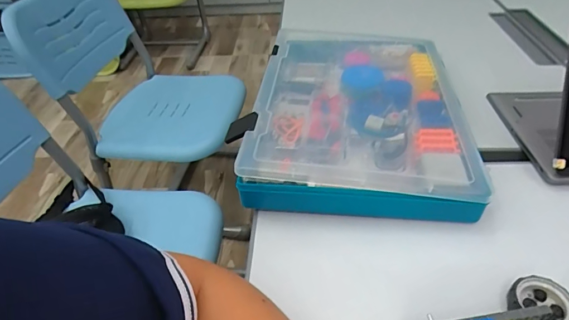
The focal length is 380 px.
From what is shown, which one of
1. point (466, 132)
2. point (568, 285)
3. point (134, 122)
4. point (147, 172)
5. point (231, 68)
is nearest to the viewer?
point (568, 285)

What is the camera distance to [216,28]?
195.5 cm

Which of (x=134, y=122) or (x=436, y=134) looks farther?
(x=134, y=122)

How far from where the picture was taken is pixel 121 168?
139.1 centimetres

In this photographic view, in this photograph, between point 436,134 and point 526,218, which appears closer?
point 526,218

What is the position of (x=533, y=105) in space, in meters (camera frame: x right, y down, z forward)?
(0.336, -0.074, 0.508)

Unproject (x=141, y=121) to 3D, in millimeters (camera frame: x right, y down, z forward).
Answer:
(-410, -110, 1084)

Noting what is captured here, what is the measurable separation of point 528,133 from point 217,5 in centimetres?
169.9

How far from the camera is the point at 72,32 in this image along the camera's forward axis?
3.077ft

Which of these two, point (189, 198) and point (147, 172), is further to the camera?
point (147, 172)

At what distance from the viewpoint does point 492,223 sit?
0.386m

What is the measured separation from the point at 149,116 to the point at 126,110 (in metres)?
0.070

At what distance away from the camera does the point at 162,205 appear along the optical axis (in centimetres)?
85.7

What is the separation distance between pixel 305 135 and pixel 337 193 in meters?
0.092

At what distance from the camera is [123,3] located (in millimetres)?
1626

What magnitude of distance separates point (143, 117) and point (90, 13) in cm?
29.8

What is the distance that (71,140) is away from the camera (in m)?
1.516

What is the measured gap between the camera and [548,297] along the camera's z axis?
0.324m

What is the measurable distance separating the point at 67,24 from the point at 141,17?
1322 millimetres

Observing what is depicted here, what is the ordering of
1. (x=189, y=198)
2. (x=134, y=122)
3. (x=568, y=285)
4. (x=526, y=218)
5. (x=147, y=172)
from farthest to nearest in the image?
(x=147, y=172), (x=134, y=122), (x=189, y=198), (x=526, y=218), (x=568, y=285)

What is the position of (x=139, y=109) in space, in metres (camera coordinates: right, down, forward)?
(-0.417, -0.145, 1.084)

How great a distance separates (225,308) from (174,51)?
6.352 ft

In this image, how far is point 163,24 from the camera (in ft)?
6.897
